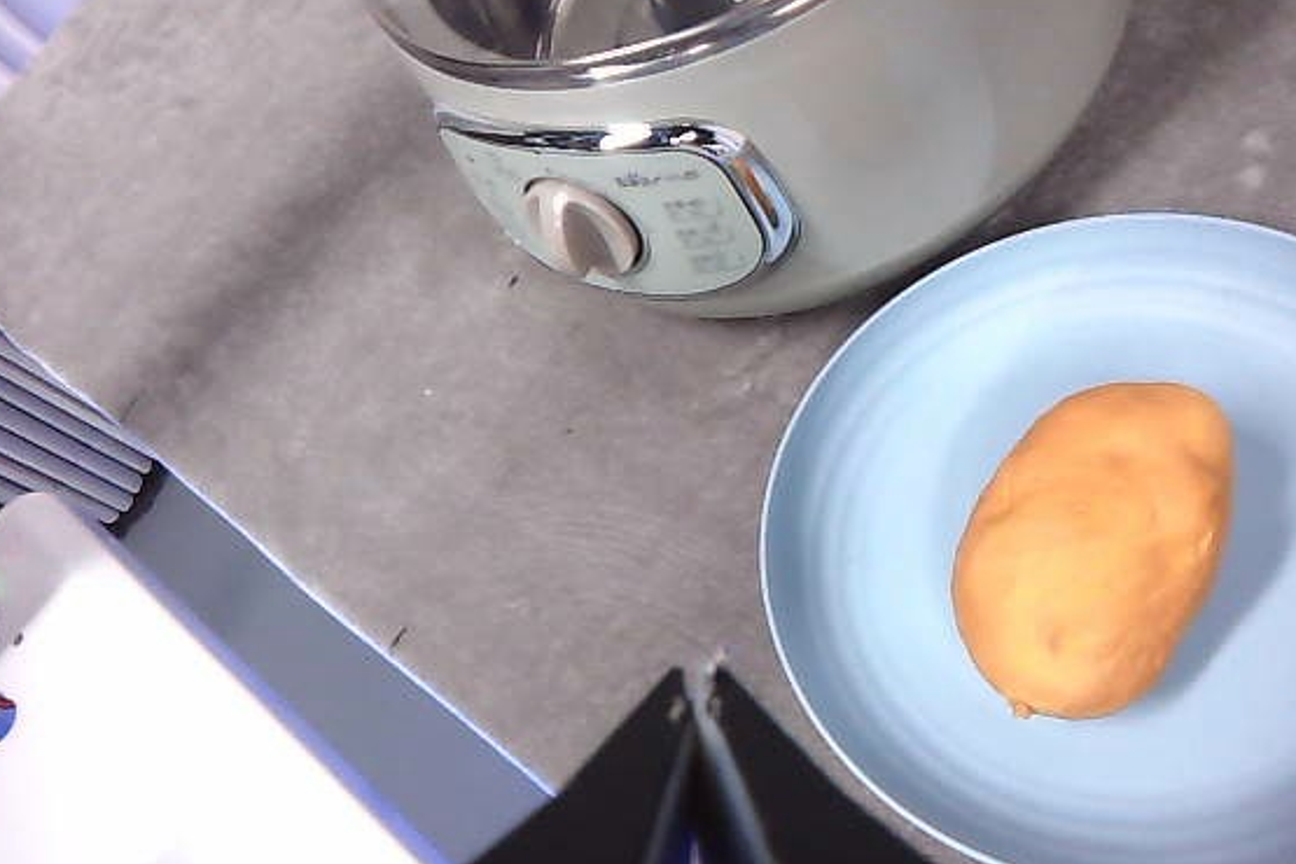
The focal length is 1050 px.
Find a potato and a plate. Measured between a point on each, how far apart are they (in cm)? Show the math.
Potato: at (1096, 545), depth ≈ 25.6 cm
Plate: at (916, 426), depth ≈ 34.9 cm
Offset across the image ≈ 4.2 cm
Depth offset = 34.9 - 25.6 = 9.3 cm
Total distance = √(offset across the image² + depth offset²) = √(4.2² + 9.3²) = 10.2 cm
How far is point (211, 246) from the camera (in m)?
0.538
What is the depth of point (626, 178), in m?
0.302
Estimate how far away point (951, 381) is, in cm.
34.9
